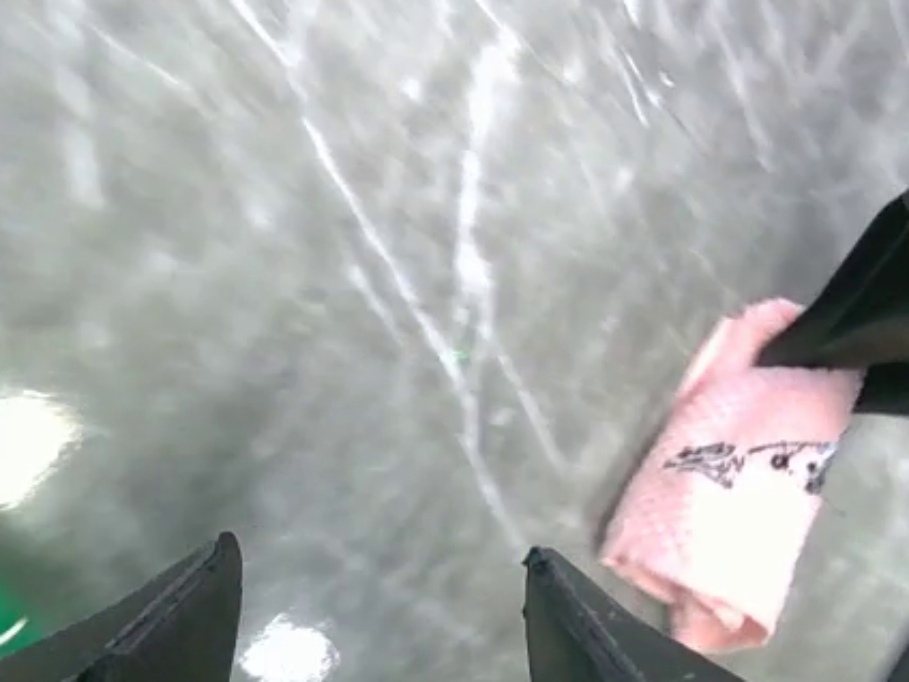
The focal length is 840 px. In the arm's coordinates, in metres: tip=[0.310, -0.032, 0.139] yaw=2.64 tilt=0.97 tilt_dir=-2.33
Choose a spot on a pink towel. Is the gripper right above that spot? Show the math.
Pink towel: pixel (714, 513)
Going straight down, the gripper lands at: (252, 531)
Gap right in the picture ≈ 0.153 m
Gap up in the picture ≈ 0.008 m
Picture right, in the arm's axes = (cos(yaw), sin(yaw)) = (cos(2.64), sin(2.64)) = (-0.877, 0.481)
Picture up, in the arm's axes = (-sin(yaw), cos(yaw)) = (-0.481, -0.877)
Move = gap right × picture right + gap up × picture up = 0.153 × (-0.877, 0.481) + 0.008 × (-0.481, -0.877) = (-0.138, 0.067) m
Target = tip + move = (0.310, -0.032) + (-0.138, 0.067) = (0.172, 0.035) m
Length of the move = √((-0.138)² + 0.067²) = 0.153 m
Lined up (within 0.02 m)? 0.153 ≥ 0.02, so no
